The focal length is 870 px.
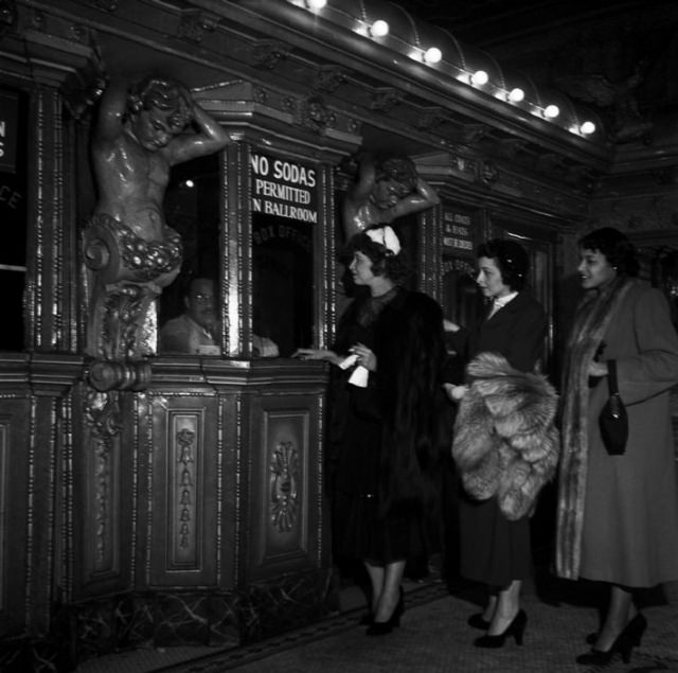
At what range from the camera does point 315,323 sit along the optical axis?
15.8 feet

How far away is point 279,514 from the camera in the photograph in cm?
450

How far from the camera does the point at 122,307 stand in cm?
409

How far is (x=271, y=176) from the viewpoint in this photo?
4555 mm

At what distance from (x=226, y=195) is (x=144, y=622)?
210 centimetres

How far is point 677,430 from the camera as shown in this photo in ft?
19.7

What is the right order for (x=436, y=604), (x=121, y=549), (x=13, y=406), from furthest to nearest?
(x=436, y=604) > (x=121, y=549) > (x=13, y=406)

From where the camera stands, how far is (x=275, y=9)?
3939 mm

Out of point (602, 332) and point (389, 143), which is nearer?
point (602, 332)

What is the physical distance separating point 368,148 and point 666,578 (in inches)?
121

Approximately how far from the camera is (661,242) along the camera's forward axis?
24.0ft

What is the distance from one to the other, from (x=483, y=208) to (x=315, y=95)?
6.89 ft

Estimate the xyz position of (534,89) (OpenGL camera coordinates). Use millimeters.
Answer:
(1340, 1693, -5992)

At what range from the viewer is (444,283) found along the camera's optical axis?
610cm

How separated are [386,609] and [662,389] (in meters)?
1.68

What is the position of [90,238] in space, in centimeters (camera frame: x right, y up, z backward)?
(-114, 45, -402)

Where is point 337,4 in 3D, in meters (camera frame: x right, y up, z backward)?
(-0.01, 1.63, -4.29)

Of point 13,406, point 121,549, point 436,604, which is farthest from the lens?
point 436,604

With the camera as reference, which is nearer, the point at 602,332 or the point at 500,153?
the point at 602,332

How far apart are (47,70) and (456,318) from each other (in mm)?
3495

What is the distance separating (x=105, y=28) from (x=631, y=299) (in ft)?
8.52

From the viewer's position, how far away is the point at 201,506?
4.30 meters

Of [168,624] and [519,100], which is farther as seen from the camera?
[519,100]
